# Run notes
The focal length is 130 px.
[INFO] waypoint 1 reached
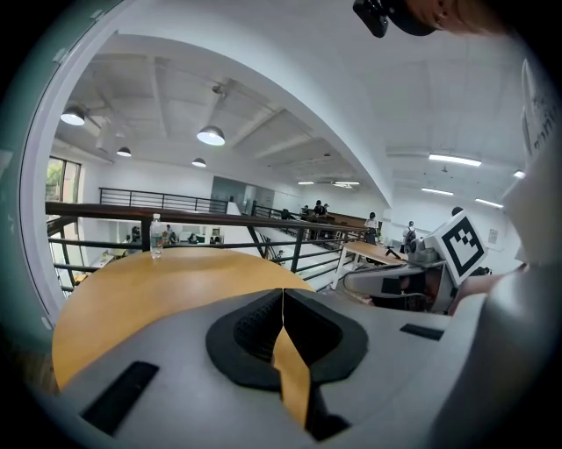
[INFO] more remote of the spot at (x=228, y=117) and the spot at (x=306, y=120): The spot at (x=228, y=117)
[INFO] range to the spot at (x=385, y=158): 10.4 feet
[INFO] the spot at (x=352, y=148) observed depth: 5.5 feet
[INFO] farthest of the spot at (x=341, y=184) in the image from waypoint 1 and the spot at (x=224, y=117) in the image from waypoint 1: The spot at (x=341, y=184) in the image from waypoint 1
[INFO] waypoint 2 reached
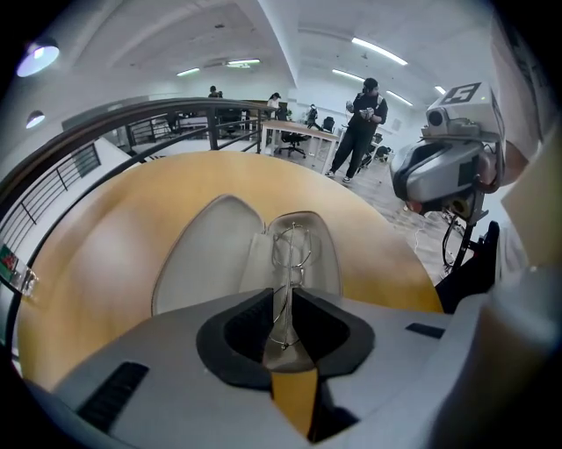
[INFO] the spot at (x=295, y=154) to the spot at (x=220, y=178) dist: 10.2 feet
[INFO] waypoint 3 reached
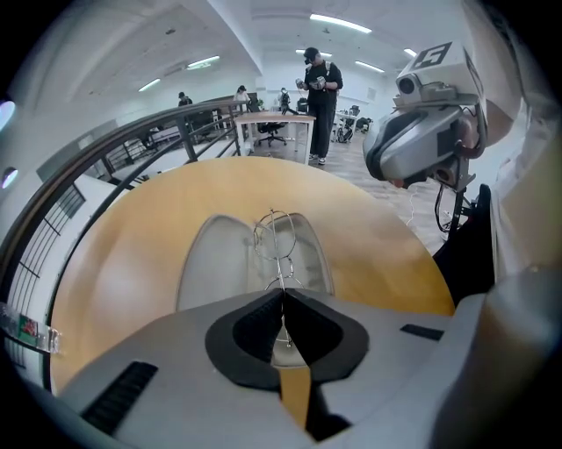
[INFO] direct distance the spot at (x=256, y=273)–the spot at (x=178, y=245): 0.5 feet
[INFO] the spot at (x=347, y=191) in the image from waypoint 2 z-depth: 1.1 feet
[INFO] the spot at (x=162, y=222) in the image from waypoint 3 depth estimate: 0.7 feet
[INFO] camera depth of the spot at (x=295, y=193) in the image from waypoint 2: 0.9 feet
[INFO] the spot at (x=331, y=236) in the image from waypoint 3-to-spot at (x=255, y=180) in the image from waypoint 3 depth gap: 0.3 feet
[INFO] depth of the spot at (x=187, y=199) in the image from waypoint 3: 0.9 feet
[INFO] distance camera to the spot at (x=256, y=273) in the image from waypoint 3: 0.5 feet
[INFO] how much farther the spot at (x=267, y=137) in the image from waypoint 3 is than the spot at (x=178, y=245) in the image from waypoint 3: 8.5 feet
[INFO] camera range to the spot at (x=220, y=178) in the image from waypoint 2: 0.9 feet
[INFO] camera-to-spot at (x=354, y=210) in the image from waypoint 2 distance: 0.9 feet
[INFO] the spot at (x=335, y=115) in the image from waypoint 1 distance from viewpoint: 4.4 feet
